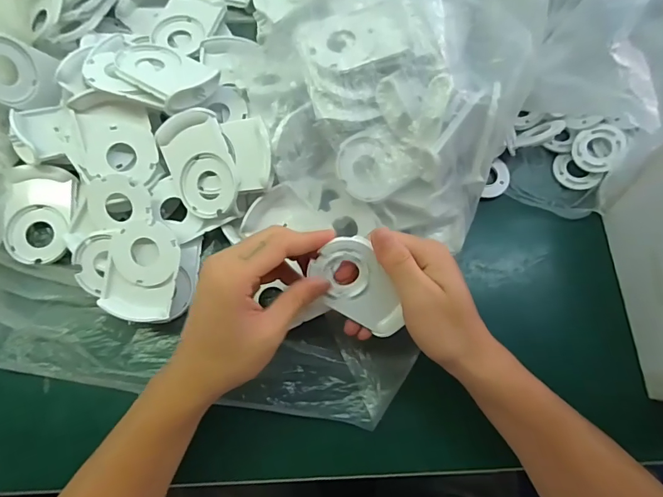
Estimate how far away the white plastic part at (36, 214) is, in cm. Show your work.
Endpoints: (40, 165), (40, 264)
Physical span: about 8.6 cm
Apparent span = 264 - 165 = 99 px
Focal length: about 420 px
Distance from the camera = focal length * physical span / apparent span = 420 * 8.6 / 99 = 36.5 cm
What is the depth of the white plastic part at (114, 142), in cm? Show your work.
Endpoints: (91, 90), (91, 180)
Physical span: about 7.4 cm
Apparent span = 180 - 90 = 90 px
Distance from the camera = focal length * physical span / apparent span = 420 * 7.4 / 90 = 34.5 cm
